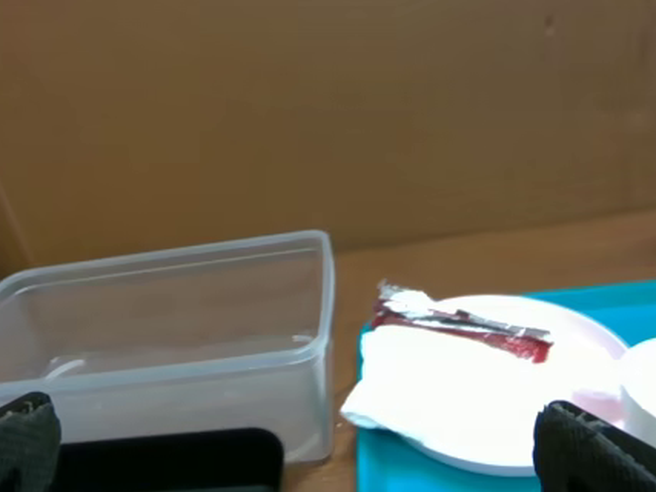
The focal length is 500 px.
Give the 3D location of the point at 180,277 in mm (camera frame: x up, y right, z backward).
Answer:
(-29, -138, -459)

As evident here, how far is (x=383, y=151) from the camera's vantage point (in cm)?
58.7

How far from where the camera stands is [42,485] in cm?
8.7

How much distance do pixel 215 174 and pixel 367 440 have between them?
38.3 cm

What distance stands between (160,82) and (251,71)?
106 millimetres

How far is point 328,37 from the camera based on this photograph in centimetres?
53.3

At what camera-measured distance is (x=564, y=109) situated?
56.3cm

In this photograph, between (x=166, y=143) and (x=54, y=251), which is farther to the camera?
(x=54, y=251)

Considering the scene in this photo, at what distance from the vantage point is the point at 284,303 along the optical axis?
47.1cm

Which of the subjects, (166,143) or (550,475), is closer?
(550,475)

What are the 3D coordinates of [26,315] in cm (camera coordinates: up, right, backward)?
(-6.8, -29.4, -46.8)

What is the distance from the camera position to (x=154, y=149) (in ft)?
1.941

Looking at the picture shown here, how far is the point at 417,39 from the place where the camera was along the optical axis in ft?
1.745

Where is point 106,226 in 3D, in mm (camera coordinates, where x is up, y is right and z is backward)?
(25, -291, -638)

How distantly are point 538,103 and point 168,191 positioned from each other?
1.455 ft

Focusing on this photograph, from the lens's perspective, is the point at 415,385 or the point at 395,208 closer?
the point at 415,385

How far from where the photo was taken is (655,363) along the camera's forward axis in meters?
0.252

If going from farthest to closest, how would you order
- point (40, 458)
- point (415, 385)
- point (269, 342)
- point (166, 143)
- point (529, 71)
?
point (166, 143), point (529, 71), point (269, 342), point (415, 385), point (40, 458)

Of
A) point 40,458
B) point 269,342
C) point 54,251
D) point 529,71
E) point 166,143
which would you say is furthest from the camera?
point 54,251

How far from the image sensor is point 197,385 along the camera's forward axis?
11.67 inches

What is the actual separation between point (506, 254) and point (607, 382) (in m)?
0.230

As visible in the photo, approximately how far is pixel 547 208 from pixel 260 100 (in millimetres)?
365

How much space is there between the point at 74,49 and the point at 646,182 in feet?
2.210
